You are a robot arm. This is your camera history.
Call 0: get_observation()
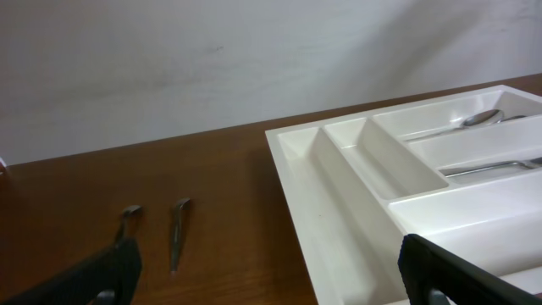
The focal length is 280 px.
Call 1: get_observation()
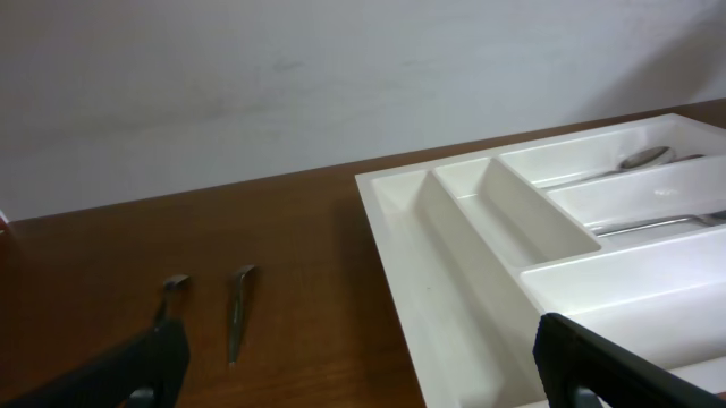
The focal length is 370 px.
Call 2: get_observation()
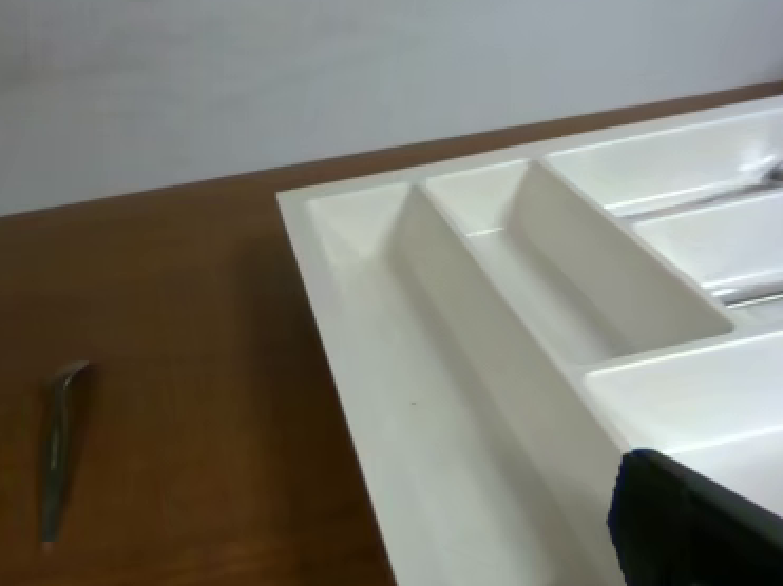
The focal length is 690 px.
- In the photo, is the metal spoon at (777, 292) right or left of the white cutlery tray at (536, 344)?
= right
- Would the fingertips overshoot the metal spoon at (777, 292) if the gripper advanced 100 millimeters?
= no
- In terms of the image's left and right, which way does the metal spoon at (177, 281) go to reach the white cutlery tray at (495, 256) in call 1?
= right
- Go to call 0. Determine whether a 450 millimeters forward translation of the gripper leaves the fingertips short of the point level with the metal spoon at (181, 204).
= no
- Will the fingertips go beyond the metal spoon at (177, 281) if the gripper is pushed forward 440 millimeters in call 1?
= yes
